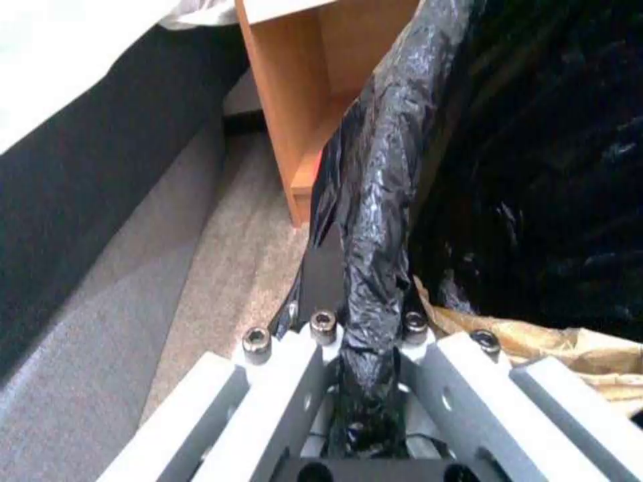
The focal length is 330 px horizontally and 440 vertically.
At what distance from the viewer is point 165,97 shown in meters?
0.413

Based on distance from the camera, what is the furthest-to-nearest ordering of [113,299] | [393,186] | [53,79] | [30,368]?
[113,299], [30,368], [53,79], [393,186]

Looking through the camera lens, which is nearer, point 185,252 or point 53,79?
point 53,79

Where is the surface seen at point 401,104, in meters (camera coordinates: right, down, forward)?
(0.023, -0.031, 0.095)

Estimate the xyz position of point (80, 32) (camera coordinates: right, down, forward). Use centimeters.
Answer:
(-19.5, -12.7, 25.8)

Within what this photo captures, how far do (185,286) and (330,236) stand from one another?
1.684 feet

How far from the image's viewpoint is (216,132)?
0.790 metres

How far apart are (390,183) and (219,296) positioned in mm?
495

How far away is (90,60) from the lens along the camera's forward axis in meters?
0.268

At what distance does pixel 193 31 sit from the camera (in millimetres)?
448

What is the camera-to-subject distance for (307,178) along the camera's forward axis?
0.568 meters

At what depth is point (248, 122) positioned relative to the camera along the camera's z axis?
88.5 cm

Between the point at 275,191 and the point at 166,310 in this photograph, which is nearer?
the point at 166,310

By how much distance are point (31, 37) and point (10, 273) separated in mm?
142

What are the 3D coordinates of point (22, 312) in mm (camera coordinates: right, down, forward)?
(-258, 44, 276)

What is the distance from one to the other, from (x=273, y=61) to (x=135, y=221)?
263mm

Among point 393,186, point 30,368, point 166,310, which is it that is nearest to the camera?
point 393,186

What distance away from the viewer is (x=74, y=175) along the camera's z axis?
0.995 feet

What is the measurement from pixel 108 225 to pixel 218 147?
1.526 ft

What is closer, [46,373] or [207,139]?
[46,373]

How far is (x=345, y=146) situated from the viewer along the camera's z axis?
136mm

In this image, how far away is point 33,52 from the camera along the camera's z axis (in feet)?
0.749

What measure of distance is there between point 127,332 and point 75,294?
0.087m
